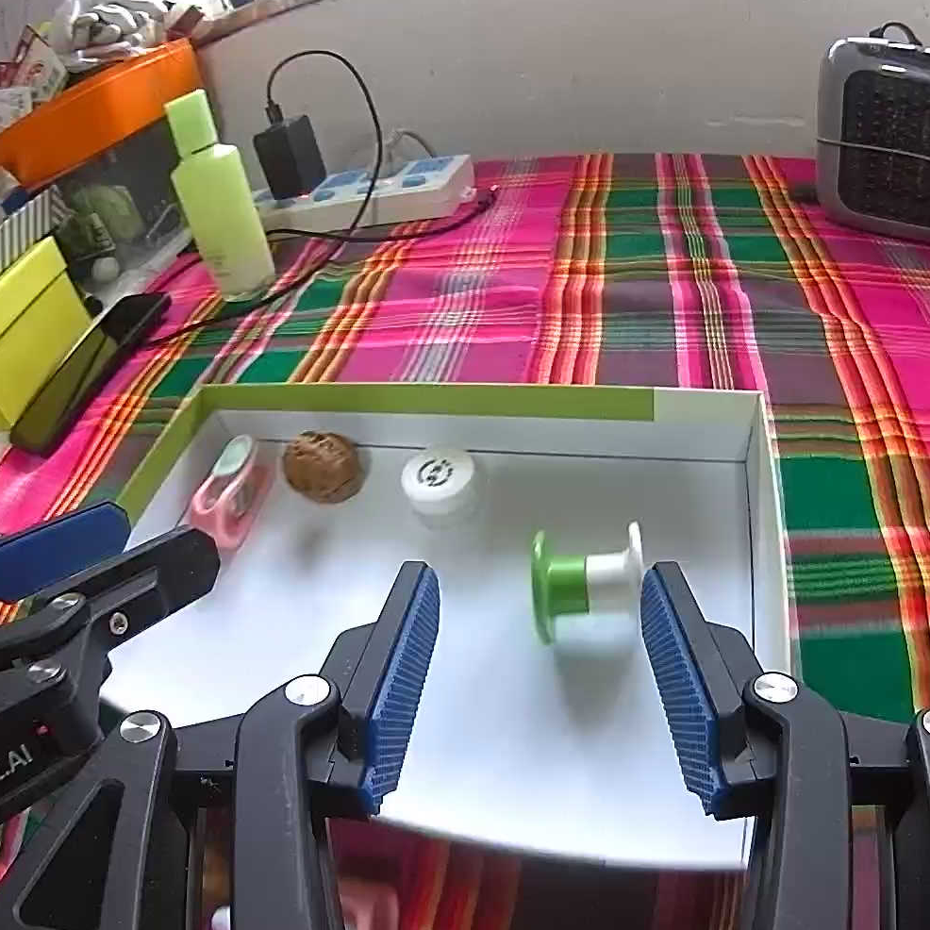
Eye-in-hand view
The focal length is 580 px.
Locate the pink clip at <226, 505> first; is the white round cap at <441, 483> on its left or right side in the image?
right
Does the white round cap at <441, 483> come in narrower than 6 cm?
Yes.
